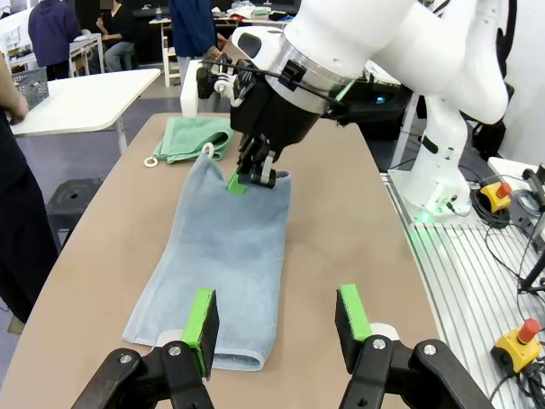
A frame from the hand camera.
camera-nearest of the towel at [215, 254] and the point at [131, 73]	The towel at [215, 254]
distance between the towel at [215, 254] and the point at [283, 93]	28.8 centimetres
the point at [303, 298] or the point at [283, 93] nearer camera	The point at [283, 93]
less depth (the point at [356, 86] vs the point at [145, 35])	The point at [356, 86]
the point at [286, 317] depth value	41.9 centimetres
